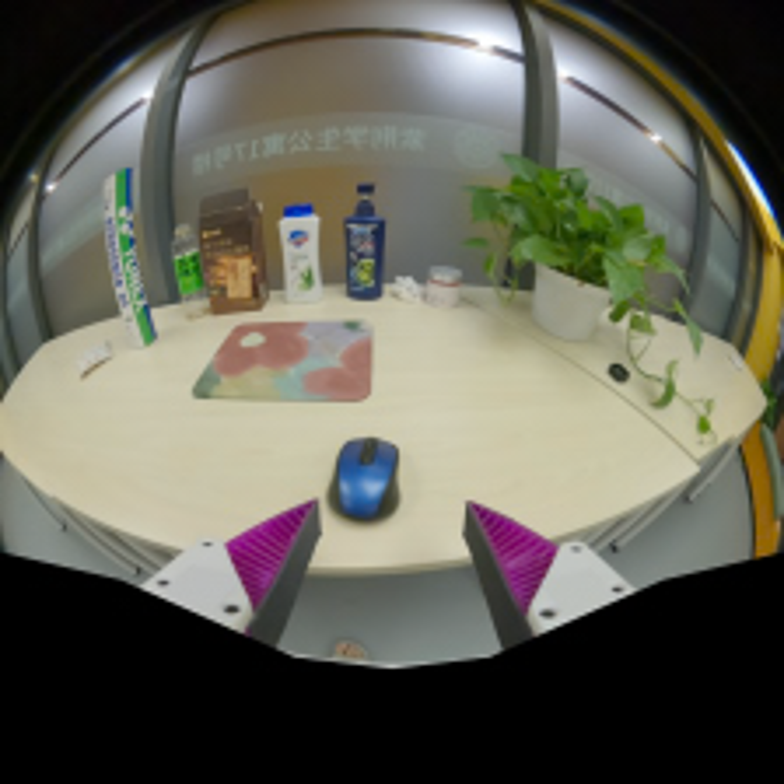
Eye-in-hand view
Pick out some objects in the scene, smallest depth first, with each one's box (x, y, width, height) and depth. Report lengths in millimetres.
- small white object: [528, 542, 106, 95]; 68 mm
- small white object: [140, 539, 112, 95]; 69 mm
- blue computer mouse: [329, 438, 70, 84]; 248 mm
- potted green plant: [466, 154, 248, 284]; 397 mm
- floral mouse pad: [192, 322, 179, 80]; 424 mm
- small black object: [609, 364, 21, 18]; 440 mm
- white bottle: [172, 224, 38, 94]; 450 mm
- brown box: [200, 189, 70, 126]; 469 mm
- white bottle: [280, 203, 42, 98]; 484 mm
- small white object: [532, 266, 77, 74]; 490 mm
- blue pump bottle: [343, 182, 42, 119]; 512 mm
- small white jar: [424, 266, 38, 42]; 561 mm
- crumpled white tissue: [392, 276, 32, 25]; 603 mm

